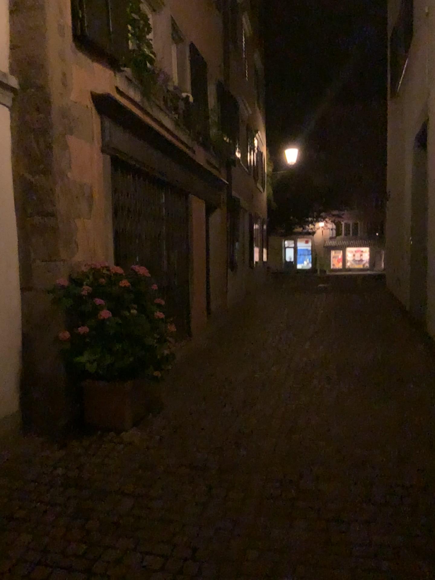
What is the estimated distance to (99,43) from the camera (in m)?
4.17

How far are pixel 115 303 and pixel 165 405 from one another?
1.09 m

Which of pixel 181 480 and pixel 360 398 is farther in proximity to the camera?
pixel 360 398

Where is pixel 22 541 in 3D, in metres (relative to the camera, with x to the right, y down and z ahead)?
(-0.97, 1.29, 2.43)

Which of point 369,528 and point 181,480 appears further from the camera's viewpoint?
point 181,480

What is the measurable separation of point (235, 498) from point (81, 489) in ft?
3.08

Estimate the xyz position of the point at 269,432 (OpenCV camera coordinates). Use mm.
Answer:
(407, 1144, 3713)

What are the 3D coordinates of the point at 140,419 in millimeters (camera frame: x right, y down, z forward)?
(-624, 1111, 3967)

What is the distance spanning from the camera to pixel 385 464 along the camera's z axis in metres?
3.11

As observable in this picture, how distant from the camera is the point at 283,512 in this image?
8.73 ft

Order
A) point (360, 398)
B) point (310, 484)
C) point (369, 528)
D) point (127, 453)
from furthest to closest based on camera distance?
1. point (360, 398)
2. point (127, 453)
3. point (310, 484)
4. point (369, 528)

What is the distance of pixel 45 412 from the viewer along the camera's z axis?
12.3ft

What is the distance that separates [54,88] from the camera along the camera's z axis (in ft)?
12.1

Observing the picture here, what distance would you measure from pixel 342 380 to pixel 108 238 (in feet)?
8.81

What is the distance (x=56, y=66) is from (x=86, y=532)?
3.25 m

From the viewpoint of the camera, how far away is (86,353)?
141 inches

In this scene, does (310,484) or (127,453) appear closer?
(310,484)

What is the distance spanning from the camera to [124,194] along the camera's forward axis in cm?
479

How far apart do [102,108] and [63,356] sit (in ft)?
7.08

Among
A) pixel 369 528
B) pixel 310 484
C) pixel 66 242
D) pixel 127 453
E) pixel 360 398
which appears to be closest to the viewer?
pixel 369 528

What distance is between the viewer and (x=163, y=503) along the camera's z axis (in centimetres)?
278

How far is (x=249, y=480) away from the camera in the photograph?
302cm

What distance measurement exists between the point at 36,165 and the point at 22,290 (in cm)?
95
